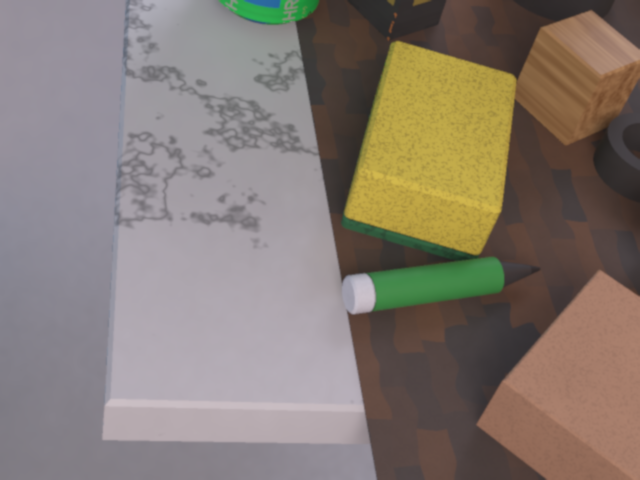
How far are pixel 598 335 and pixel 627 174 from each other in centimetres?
12.9

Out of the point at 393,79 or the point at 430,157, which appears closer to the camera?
the point at 430,157

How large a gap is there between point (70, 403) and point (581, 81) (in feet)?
3.551

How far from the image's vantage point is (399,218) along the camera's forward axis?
0.445 meters

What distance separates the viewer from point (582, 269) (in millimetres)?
470

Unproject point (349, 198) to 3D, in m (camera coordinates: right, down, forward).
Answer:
(0.013, -0.018, 0.445)

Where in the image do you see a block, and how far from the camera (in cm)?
(578,76), 50.3 cm

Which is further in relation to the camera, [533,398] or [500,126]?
[500,126]

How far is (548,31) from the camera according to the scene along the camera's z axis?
509mm

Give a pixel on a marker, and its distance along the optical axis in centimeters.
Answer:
[430, 283], 42.7 centimeters

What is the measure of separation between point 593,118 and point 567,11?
104 millimetres

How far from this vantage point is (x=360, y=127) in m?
0.506

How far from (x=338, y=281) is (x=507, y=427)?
9.7 centimetres

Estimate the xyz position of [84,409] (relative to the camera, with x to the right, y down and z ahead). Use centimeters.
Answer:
(-33.0, 23.8, 142.0)

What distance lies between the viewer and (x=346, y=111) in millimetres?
512

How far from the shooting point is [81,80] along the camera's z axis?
1.860 metres

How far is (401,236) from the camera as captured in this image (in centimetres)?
45.4

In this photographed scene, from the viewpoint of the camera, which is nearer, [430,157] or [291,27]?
[430,157]

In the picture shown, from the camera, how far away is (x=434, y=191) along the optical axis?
0.431 metres
